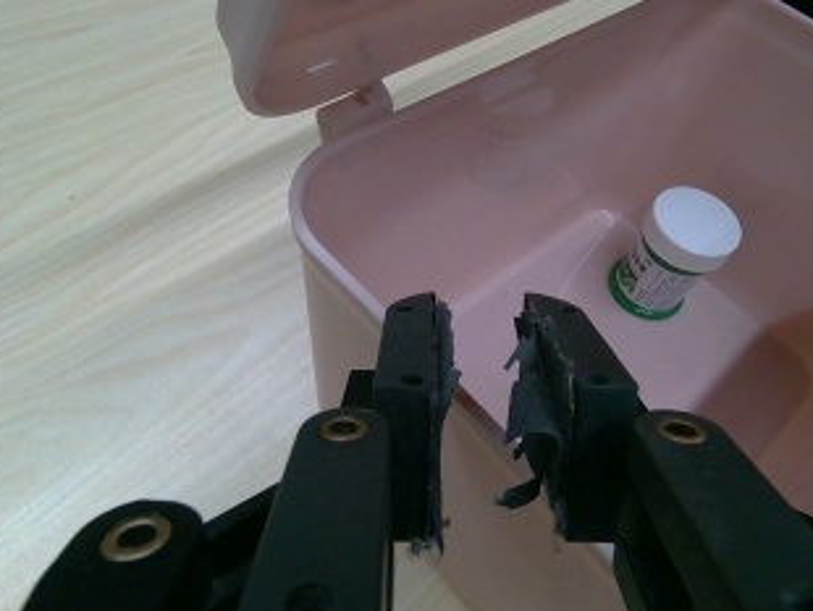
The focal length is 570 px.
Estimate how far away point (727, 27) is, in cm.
23.1
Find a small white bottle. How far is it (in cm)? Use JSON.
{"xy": [688, 242], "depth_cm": 24.0}
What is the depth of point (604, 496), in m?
0.080
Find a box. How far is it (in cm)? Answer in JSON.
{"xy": [468, 197], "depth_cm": 21.1}
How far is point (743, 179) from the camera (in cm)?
26.0
